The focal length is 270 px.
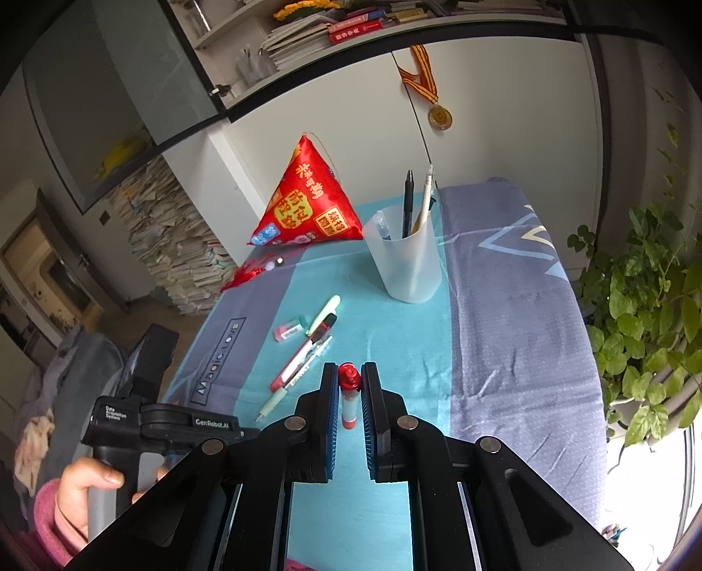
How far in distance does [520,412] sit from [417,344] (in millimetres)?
129

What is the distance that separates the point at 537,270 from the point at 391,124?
521 millimetres

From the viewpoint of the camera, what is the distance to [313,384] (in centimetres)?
28.9

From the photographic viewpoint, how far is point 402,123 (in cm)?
56.2

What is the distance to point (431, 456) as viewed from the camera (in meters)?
0.063

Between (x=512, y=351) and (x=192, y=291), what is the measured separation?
162.7 centimetres

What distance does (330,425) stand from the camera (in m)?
0.081

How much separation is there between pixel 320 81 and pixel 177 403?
75.9cm

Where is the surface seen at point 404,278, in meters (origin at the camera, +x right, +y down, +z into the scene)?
(0.061, -0.024, 0.290)

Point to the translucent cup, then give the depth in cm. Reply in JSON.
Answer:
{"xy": [410, 268], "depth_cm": 27.8}

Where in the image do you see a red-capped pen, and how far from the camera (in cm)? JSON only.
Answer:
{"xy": [350, 391], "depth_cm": 11.9}

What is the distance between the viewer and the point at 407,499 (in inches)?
6.75

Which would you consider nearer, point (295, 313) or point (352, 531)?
point (352, 531)

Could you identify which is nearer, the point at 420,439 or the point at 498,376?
the point at 420,439

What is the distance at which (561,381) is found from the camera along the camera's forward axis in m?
0.179

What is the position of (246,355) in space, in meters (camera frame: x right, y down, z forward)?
(-0.145, 0.080, 0.362)

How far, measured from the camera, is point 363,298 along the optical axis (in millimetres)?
355

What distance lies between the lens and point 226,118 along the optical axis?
2.081ft

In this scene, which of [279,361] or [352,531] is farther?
[279,361]
